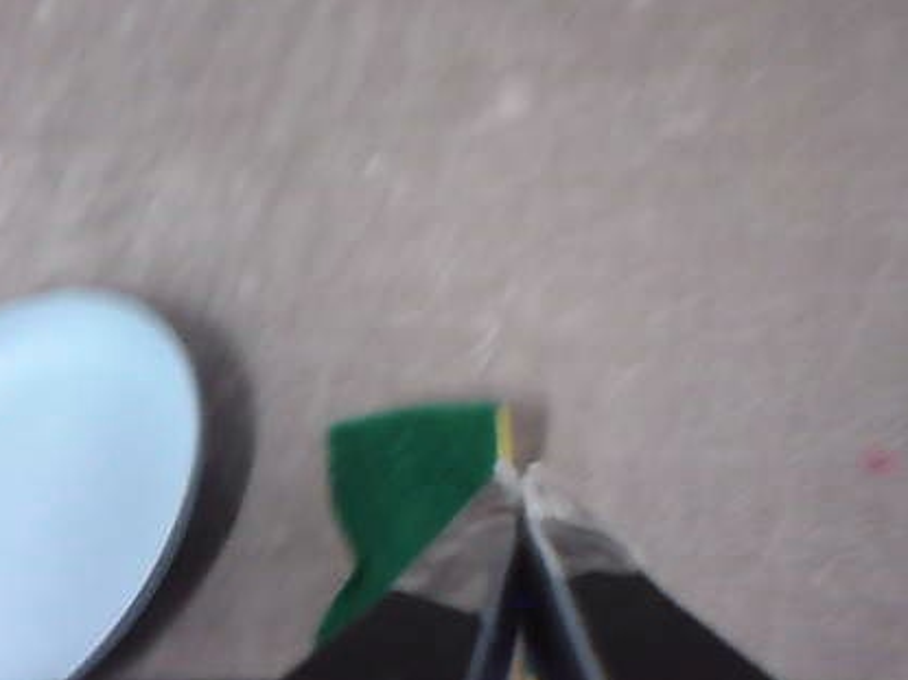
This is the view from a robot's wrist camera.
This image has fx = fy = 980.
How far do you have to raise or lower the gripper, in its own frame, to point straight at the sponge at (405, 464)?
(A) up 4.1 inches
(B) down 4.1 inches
(B) down 4.1 inches
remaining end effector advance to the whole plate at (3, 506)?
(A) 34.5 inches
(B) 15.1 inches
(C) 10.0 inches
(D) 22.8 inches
(C) 10.0 inches
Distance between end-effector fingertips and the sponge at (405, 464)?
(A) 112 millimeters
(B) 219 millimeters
(B) 219 millimeters
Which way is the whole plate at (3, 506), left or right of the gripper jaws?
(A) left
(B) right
(A) left
